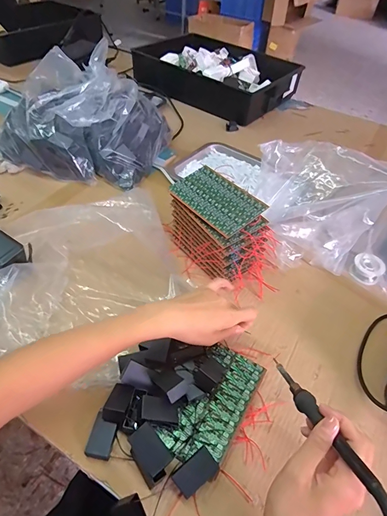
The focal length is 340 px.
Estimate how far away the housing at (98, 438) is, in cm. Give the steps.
Endpoints: (101, 410), (88, 457)
True size ≈ 6.0 cm
Apparent size = √((101 − 88)² + (457 − 410)²) = 49 px
Depth = focal length × true size / apparent size = 340 × 6.0 / 49 = 41.6 cm
